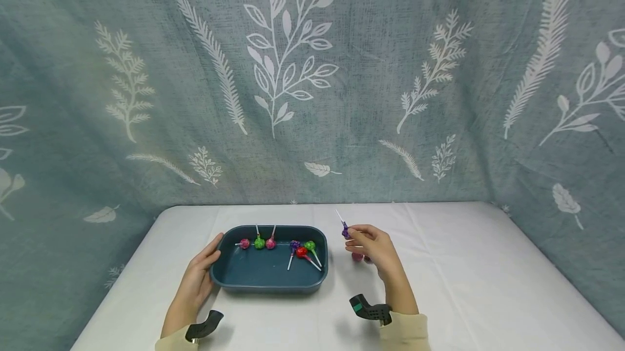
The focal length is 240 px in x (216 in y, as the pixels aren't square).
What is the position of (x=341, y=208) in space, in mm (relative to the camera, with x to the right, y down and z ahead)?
(110, 113, 735)

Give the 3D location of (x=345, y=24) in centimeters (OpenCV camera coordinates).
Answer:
(6.8, -28.4, 40.9)

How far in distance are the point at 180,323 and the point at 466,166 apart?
76.0cm

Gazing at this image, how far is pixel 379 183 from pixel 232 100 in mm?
448

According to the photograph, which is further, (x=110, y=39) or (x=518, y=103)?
(x=518, y=103)

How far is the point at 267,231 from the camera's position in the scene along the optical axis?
1.933ft

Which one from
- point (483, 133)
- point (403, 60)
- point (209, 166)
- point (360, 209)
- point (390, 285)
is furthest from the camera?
point (360, 209)

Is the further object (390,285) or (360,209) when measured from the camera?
(360,209)

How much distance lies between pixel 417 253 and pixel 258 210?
0.449 meters

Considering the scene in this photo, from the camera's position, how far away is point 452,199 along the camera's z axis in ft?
2.398

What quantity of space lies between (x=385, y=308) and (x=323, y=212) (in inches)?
13.79

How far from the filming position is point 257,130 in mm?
559

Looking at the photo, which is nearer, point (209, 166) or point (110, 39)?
point (110, 39)

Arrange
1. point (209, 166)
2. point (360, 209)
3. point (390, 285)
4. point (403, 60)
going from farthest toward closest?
point (360, 209) > point (209, 166) > point (403, 60) > point (390, 285)

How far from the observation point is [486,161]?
23.59 inches

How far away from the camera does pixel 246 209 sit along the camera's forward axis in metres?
0.738

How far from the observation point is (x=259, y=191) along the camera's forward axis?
0.704 m

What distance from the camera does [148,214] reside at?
68.9 cm

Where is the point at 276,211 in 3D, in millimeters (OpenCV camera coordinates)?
(-86, 123, 721)

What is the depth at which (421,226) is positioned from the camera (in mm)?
665

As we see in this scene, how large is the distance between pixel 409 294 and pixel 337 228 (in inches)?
11.38

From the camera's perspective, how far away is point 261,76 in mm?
456

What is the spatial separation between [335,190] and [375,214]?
14.2 cm
